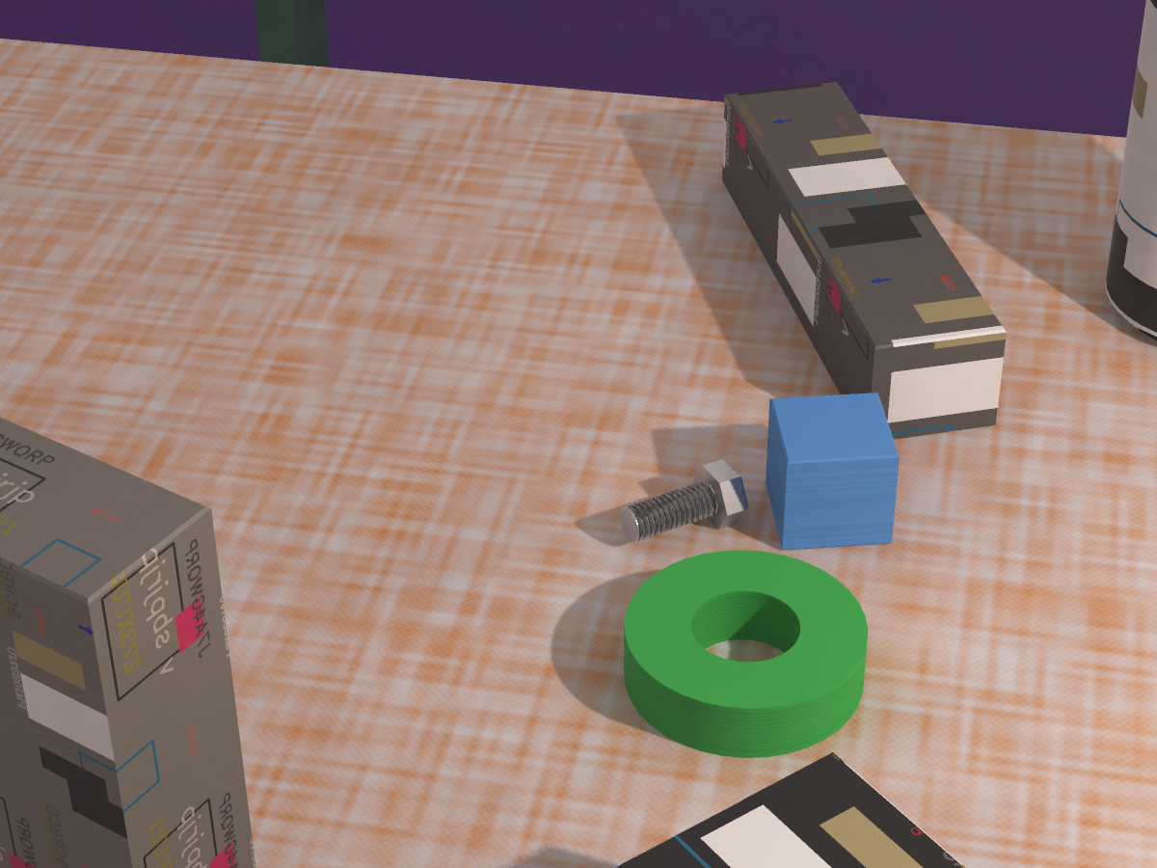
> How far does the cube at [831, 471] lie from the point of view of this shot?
Seen from the camera, the cube at [831, 471] lies at a depth of 730 millimetres.
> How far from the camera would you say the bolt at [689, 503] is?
Along the camera's viewing axis, the bolt at [689, 503] is 747 millimetres out.
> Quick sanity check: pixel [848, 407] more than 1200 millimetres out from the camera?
No.
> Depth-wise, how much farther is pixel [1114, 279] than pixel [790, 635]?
The additional distance from the camera to pixel [1114, 279], beyond pixel [790, 635], is 147 millimetres.
